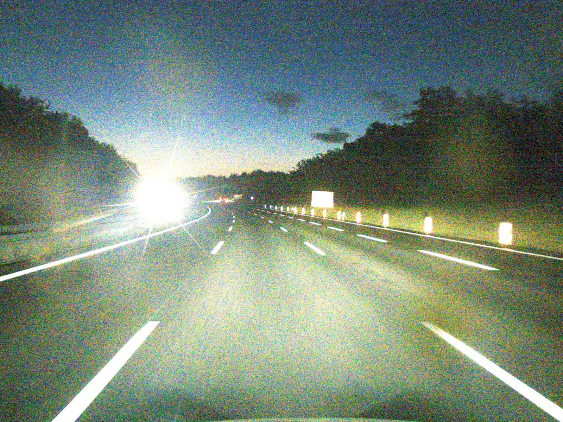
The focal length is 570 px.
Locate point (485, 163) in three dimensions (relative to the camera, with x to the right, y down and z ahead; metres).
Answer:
(14.97, -3.32, 41.41)

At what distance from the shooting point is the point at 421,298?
32.1 ft

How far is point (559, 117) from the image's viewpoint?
1259 inches

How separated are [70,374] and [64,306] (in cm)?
369

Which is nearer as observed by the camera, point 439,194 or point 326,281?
point 326,281

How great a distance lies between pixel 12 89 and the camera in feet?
257

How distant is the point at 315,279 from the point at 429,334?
17.5 feet

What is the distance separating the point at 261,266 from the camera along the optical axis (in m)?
14.9

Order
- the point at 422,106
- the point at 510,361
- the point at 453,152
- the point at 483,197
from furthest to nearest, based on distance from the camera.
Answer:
the point at 422,106
the point at 453,152
the point at 483,197
the point at 510,361

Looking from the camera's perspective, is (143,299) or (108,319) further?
(143,299)

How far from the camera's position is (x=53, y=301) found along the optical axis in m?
9.16

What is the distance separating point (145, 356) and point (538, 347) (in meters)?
4.32

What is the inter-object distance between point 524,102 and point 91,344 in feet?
151

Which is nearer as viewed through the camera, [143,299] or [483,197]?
[143,299]

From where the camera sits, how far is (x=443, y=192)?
45035mm

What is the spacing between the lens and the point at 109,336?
6821mm

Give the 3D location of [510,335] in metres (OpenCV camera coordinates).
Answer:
(2.81, 1.46, 6.95)

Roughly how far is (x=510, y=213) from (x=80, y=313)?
30.7m

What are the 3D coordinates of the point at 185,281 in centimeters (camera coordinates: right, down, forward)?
(-199, 139, 1179)

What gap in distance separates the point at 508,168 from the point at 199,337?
32897 millimetres

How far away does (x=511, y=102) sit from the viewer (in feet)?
152

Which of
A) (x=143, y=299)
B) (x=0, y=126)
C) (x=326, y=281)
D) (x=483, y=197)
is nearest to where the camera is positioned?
(x=143, y=299)

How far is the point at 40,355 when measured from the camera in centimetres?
589
